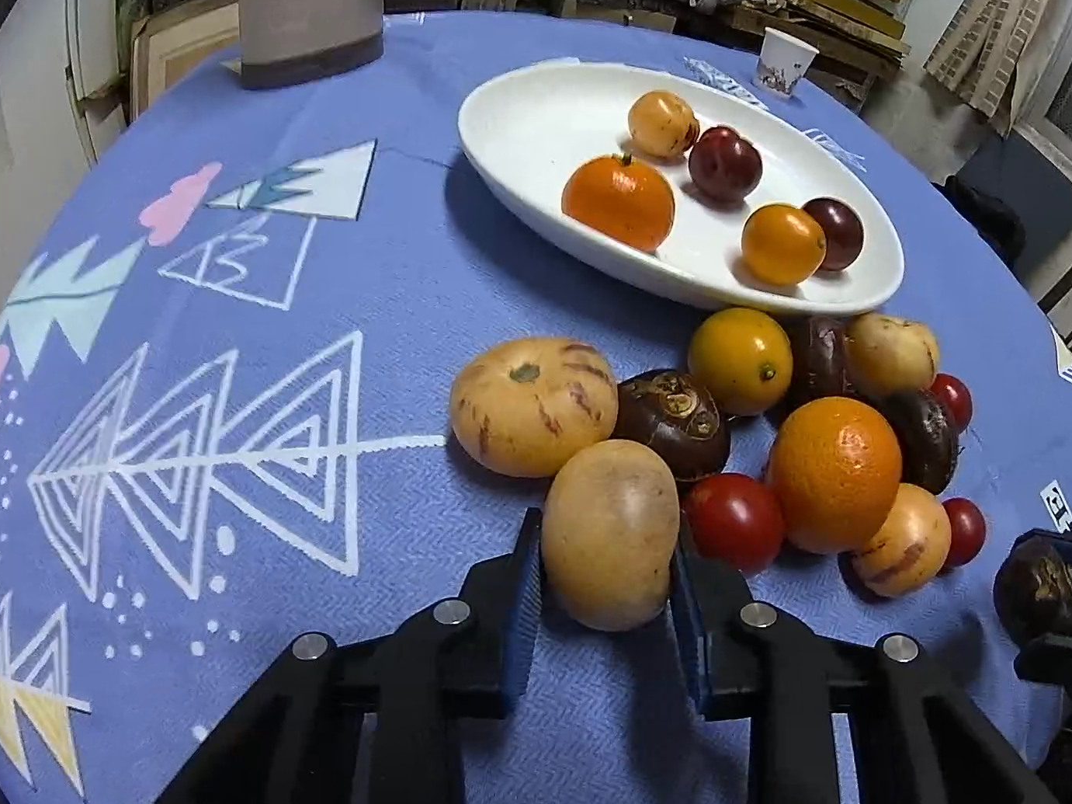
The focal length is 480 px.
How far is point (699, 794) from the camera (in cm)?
9.3
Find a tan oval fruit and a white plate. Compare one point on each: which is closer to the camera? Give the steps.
Tan oval fruit: pixel (611, 509), depth ≈ 9.6 cm
White plate: pixel (533, 123), depth ≈ 24.9 cm
Depths: 9.6 < 24.9
Answer: tan oval fruit
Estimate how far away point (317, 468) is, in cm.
12.5
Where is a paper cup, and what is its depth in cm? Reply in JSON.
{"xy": [788, 57], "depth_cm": 43.4}
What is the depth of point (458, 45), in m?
0.38
